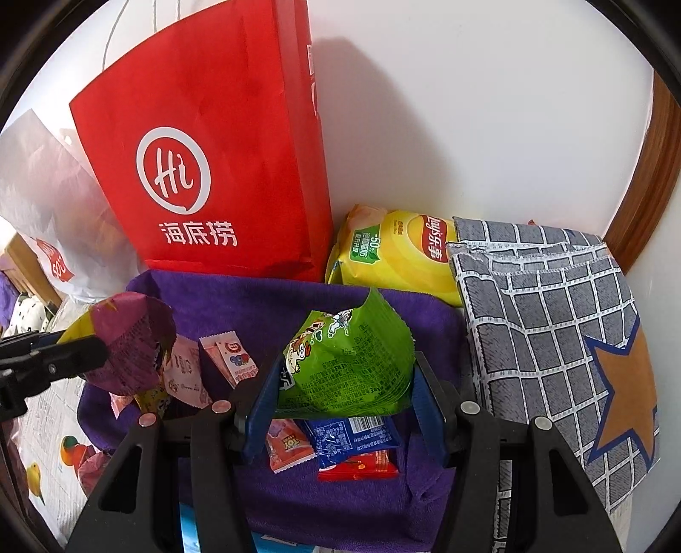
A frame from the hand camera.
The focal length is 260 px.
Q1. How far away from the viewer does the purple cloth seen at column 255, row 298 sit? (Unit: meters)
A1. Estimated at 0.247 meters.

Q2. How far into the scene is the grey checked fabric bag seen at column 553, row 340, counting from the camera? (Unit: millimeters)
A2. Roughly 190 millimeters from the viewpoint.

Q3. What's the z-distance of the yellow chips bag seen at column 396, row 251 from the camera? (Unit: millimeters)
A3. Roughly 249 millimeters from the viewpoint.

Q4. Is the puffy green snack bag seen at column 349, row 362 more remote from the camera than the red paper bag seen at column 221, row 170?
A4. No

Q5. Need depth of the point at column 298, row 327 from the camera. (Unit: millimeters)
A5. 240 millimeters or so.

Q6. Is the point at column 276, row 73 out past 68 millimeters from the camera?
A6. Yes

